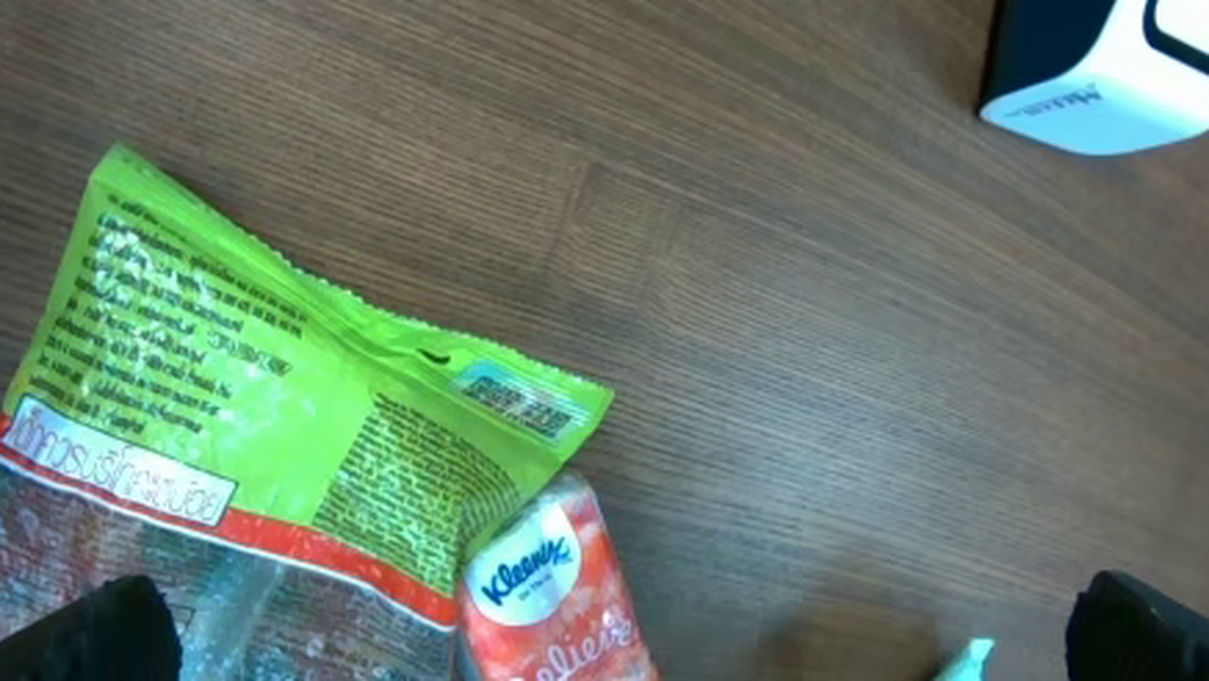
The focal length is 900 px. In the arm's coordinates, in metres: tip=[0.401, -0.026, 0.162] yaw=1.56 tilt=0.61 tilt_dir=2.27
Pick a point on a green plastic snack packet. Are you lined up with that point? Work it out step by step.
Green plastic snack packet: pixel (266, 444)
Where the gripper would land, going straight down: (359, 405)
Gap right in the image ~ -0.020 m
Gap up in the image ~ -0.007 m
Image right, in the arm's axes = (cos(yaw), sin(yaw)) = (cos(1.56), sin(1.56)) = (0.011, 1.000)
Image up, in the arm's axes = (-sin(yaw), cos(yaw)) = (-1.000, 0.011)
Move = gap right * image right + gap up * image up = -0.020 * (0.011, 1.000) + (-0.007) * (-1.000, 0.011) = (0.007, -0.020) m
New position = tip + move = (0.401, -0.026) + (0.007, -0.020) = (0.408, -0.046) m
Length of the move = sqrt(0.007**2 + (-0.020)**2) = 0.021 m
Lined up (within 0.02 m)? 0.021 >= 0.02, so no
